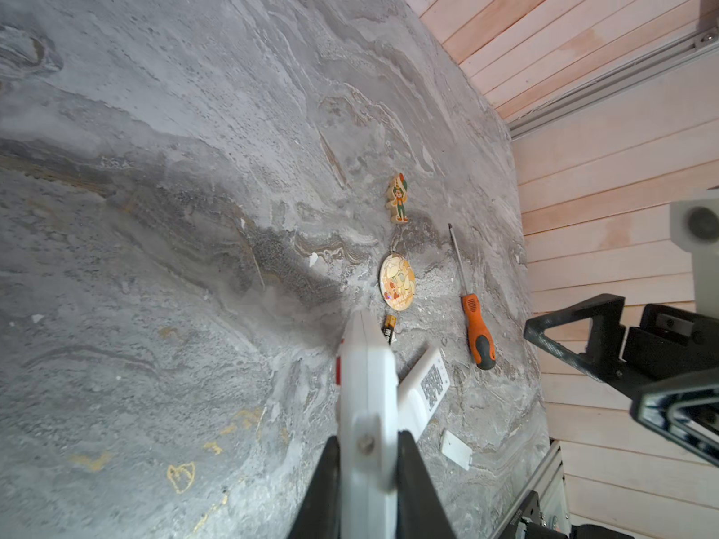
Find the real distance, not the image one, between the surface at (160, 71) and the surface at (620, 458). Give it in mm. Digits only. 934
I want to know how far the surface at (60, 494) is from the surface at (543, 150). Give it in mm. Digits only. 934
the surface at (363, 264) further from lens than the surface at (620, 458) no
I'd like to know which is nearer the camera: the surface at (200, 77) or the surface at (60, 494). surface at (60, 494)
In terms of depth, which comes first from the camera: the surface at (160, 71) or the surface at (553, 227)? surface at (160, 71)
